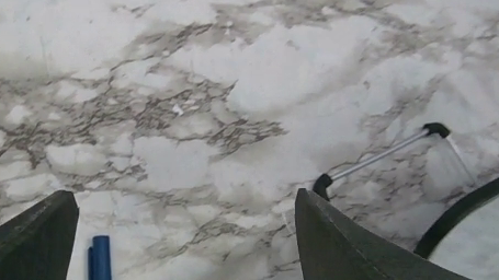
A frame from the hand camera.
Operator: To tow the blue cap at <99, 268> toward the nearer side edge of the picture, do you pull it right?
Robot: no
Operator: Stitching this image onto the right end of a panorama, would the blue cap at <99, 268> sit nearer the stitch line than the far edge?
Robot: yes
